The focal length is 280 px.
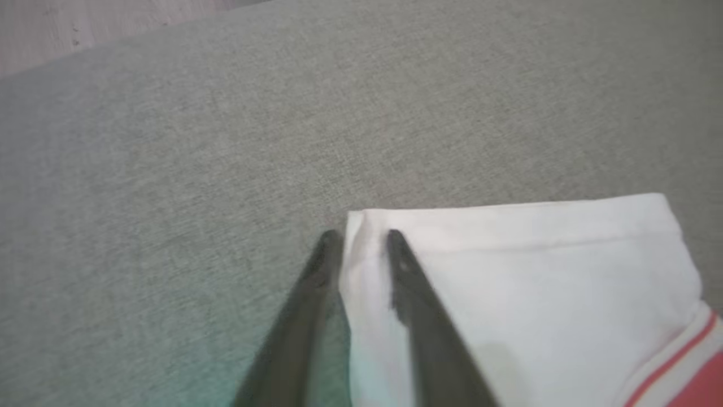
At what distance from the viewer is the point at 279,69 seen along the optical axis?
129 mm

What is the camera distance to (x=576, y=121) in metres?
0.14

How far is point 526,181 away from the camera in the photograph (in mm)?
127

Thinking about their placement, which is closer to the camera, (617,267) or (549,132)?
(617,267)

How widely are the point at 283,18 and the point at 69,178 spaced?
121 millimetres

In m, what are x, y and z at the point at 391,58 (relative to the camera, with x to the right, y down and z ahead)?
(0.015, -0.080, 0.139)

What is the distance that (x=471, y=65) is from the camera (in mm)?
144

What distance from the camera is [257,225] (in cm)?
10.5

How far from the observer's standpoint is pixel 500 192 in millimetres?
123

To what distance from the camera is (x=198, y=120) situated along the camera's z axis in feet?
0.38

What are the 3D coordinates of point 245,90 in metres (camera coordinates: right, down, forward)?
(-0.052, -0.056, 0.123)

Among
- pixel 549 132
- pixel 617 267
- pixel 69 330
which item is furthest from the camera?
pixel 549 132

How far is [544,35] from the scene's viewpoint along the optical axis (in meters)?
0.16

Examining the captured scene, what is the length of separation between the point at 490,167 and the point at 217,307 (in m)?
0.13

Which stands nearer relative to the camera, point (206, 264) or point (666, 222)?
point (206, 264)

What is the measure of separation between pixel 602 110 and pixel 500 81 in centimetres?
6.4

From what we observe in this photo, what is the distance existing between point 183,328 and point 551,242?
0.14 meters

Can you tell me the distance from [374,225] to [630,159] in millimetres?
147

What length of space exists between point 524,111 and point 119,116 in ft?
0.61

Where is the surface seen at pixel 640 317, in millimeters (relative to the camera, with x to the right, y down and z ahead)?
(111, 41, 104)

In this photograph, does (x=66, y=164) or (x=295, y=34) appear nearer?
(x=66, y=164)

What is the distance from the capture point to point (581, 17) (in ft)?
0.57

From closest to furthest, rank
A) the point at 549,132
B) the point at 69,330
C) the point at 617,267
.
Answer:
the point at 69,330
the point at 617,267
the point at 549,132
